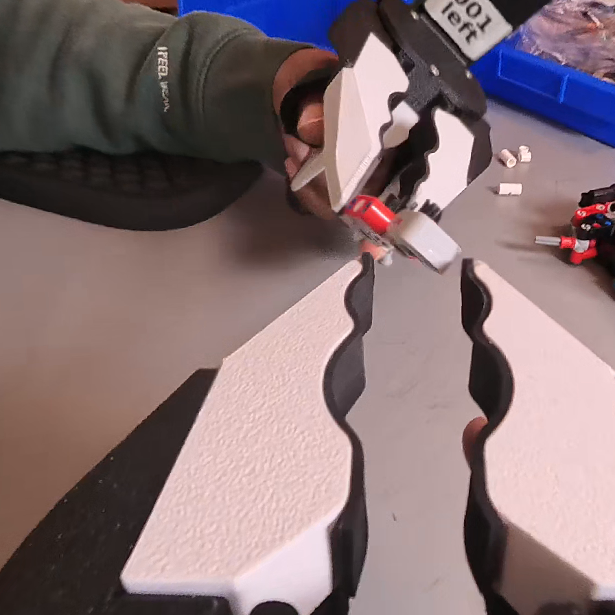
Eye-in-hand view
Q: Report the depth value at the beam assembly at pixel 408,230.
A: Depth: 139 millimeters.
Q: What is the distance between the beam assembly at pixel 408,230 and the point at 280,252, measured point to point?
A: Looks like 205 millimeters.
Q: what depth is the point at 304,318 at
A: 110 millimeters or so.
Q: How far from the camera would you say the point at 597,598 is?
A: Depth: 56 millimeters.
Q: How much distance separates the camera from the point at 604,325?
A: It's roughly 271 millimeters from the lens.
